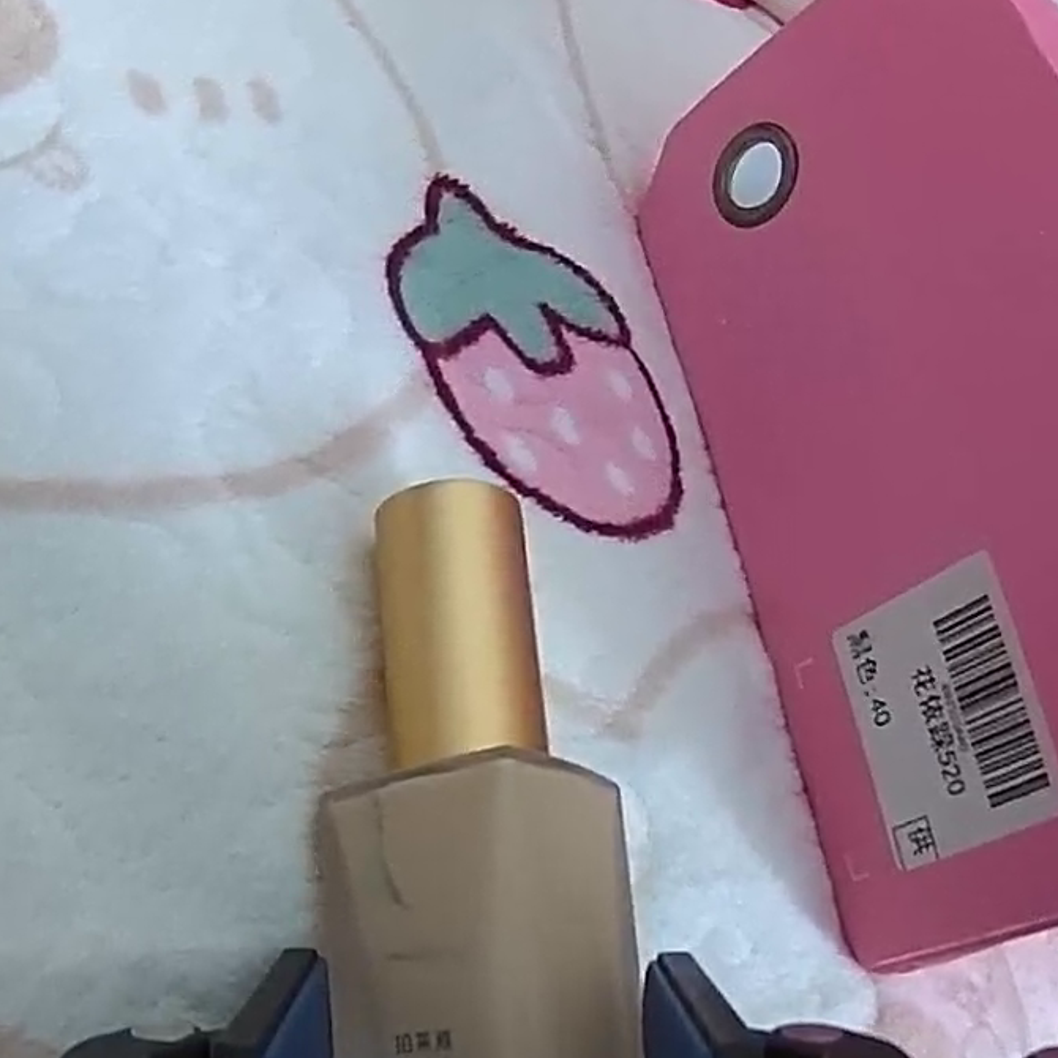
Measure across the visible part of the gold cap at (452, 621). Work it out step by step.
Actual size ≈ 2.2 cm
Edge pixels: (381, 630), (532, 612)
Size in pixels = √((532 - 381)² + (630 - 612)²) = 152 px
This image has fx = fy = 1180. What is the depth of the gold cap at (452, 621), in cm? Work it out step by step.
Depth = focal length × actual size / size in pixels = 1180 × 2.2 / 152 = 17.1 cm
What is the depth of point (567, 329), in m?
0.237
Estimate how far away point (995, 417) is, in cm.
19.4
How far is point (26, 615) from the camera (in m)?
0.148
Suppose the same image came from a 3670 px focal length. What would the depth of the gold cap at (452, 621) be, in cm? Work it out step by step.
Depth = focal length × actual size / size in pixels = 3670 × 2.2 / 152 = 53.1 cm
